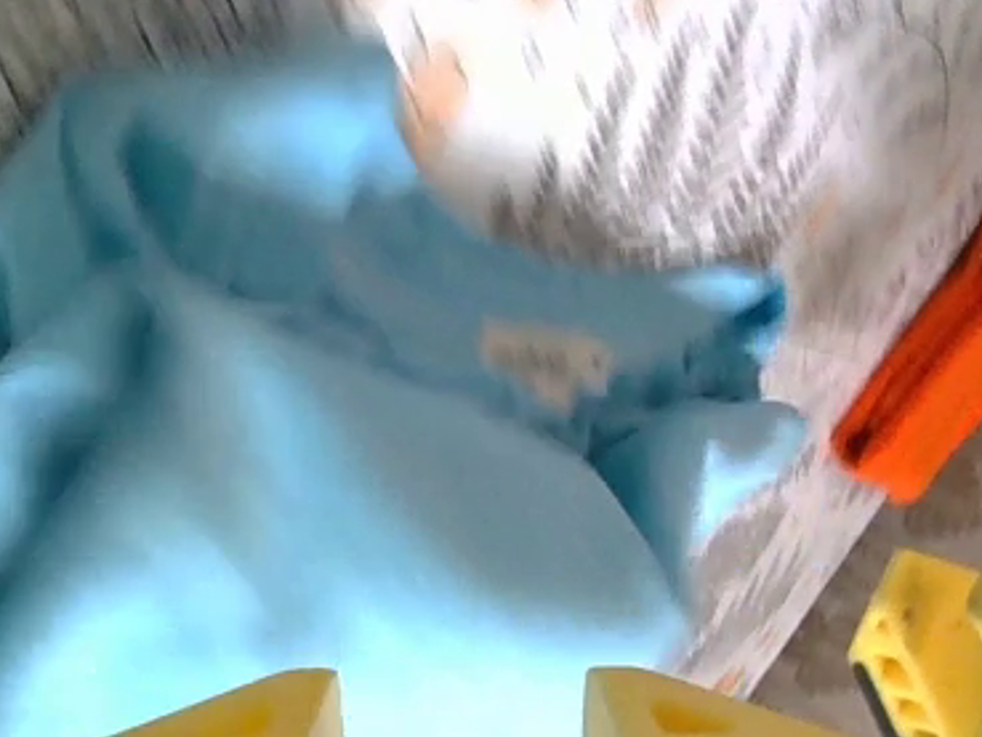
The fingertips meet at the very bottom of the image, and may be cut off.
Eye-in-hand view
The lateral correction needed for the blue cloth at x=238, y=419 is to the left.
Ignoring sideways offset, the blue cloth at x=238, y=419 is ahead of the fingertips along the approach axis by 3.2 cm.
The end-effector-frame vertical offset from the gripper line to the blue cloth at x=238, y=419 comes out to 1.2 cm up.
